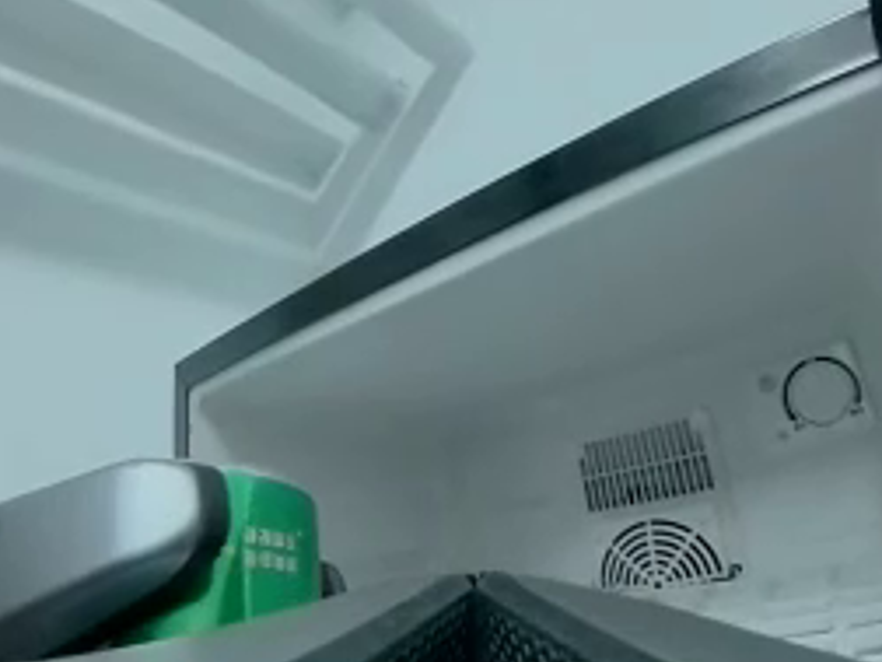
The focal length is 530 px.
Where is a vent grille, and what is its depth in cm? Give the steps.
Location: (663, 464)
Edges: (581, 484), (707, 452)
Size in the image = √((707 − 581)² + (484 − 452)²) = 130 px
True size ≈ 8.8 cm
Distance from the camera = focal length × true size ÷ size in the image = 530 × 8.8 ÷ 130 = 35.9 cm
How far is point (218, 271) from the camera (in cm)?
98.7
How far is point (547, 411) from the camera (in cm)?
38.5
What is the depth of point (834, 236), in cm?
19.3
